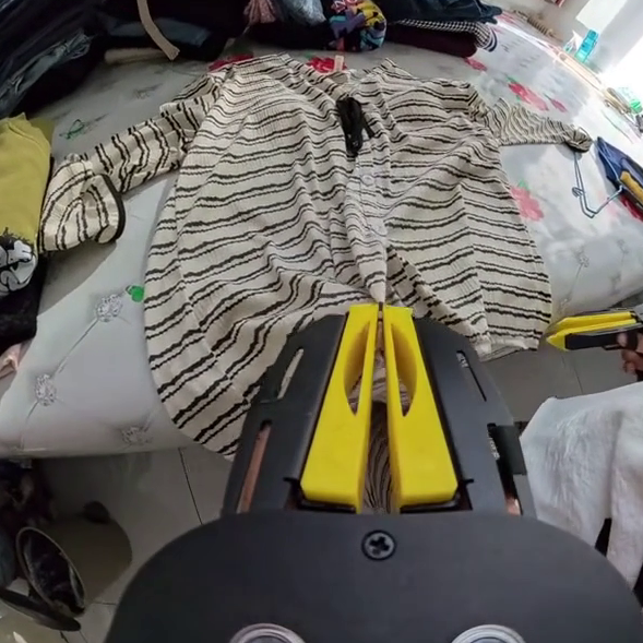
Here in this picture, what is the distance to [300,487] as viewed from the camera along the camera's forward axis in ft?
0.218

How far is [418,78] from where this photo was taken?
0.533 meters

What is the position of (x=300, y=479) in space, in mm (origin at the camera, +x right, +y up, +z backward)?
(-6, -36, -67)

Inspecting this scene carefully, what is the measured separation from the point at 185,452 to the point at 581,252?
126.0 cm

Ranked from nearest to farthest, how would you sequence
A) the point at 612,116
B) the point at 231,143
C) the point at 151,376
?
the point at 151,376
the point at 231,143
the point at 612,116

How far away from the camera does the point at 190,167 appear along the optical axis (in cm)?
36.8

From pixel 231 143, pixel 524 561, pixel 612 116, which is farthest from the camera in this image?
pixel 612 116

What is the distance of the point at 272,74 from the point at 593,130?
103.1 cm

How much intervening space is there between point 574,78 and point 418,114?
1.336 metres

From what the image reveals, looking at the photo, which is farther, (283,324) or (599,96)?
(599,96)

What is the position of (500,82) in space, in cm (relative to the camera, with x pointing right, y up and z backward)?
(47.3, 68.5, -60.3)

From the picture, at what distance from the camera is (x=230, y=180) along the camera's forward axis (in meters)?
0.372

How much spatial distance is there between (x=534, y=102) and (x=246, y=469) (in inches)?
41.49

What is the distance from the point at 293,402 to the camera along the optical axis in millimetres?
84

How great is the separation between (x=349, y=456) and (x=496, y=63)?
116.7cm

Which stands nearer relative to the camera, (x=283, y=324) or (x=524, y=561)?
(x=524, y=561)

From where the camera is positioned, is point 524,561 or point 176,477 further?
point 176,477

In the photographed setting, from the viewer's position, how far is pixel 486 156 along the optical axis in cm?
42.0

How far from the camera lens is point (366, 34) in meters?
0.494

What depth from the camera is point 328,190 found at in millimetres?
372

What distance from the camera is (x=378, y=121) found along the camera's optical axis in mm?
415

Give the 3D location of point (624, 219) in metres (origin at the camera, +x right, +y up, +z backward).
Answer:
(0.718, 0.245, -0.470)

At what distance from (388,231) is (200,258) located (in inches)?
8.80
